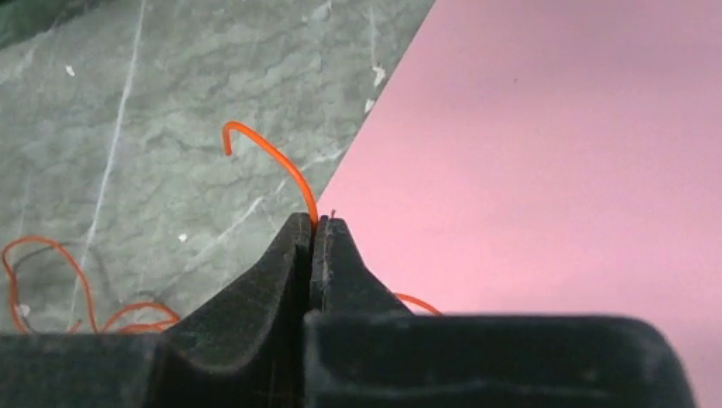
<question>camera to point [662, 130] distance pls</question>
<answer>About 29.5 centimetres</answer>
<question>distance from camera to point [652, 206]?</question>
<answer>About 29.9 centimetres</answer>
<question>does point [456, 251] exceed 10 centimetres in distance from the camera</question>
<answer>Yes</answer>
<question>What's the length of the vector from point [456, 251] to point [677, 311]?</question>
<answer>About 10.9 centimetres</answer>
<question>what depth is point [686, 282] at</question>
<answer>About 30.0 centimetres</answer>
